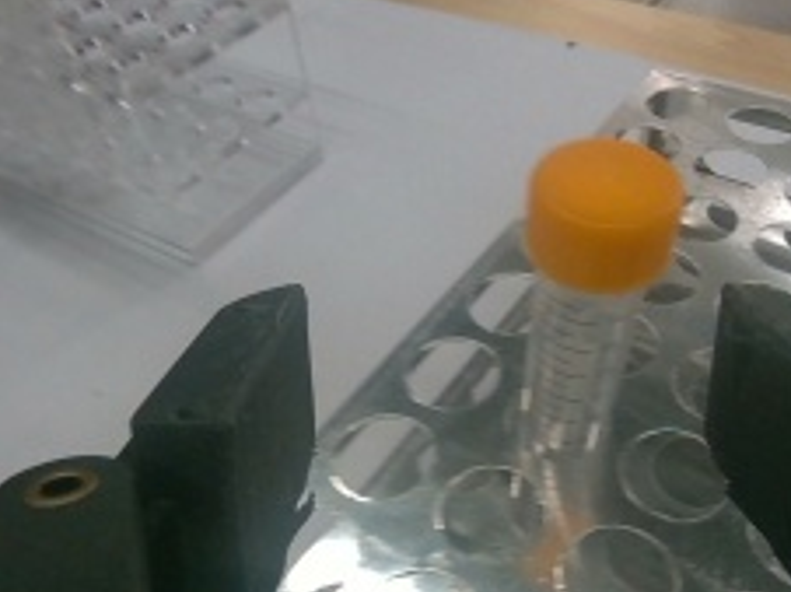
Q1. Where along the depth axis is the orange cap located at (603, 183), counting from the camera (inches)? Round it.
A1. Depth: 4 in.

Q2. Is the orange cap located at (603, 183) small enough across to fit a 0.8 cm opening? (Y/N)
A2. N.

